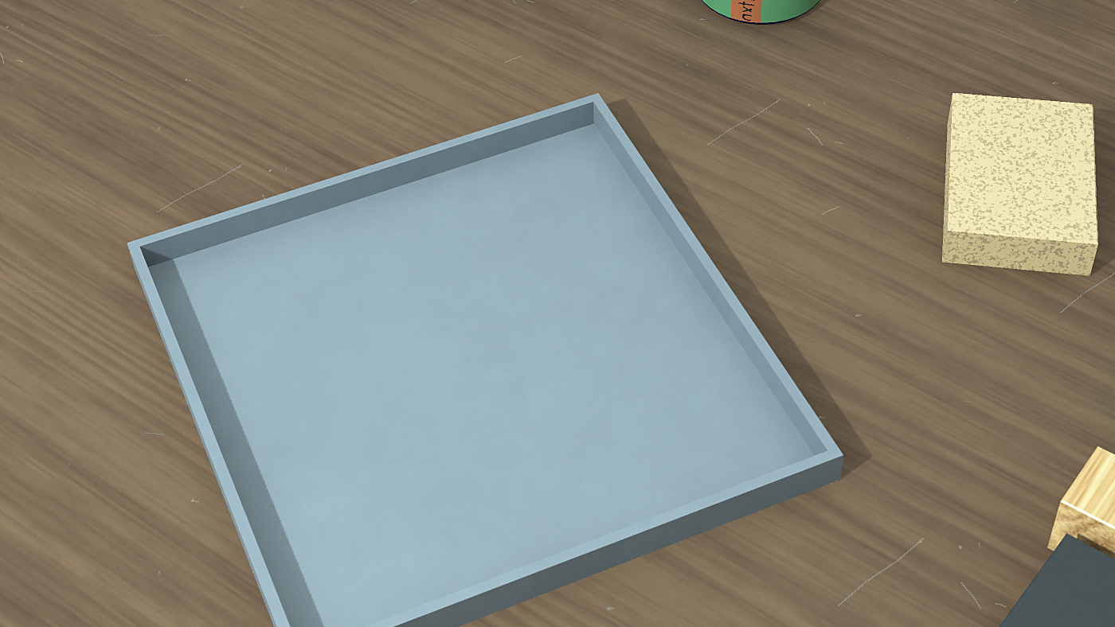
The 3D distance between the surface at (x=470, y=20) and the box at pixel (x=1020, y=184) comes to 37 centimeters.
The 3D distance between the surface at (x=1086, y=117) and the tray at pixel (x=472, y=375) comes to 39 centimeters.
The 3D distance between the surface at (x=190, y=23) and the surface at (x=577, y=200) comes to 30 centimeters.
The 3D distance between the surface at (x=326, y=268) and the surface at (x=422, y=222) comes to 6 centimeters.
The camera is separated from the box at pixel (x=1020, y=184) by 106 centimeters.
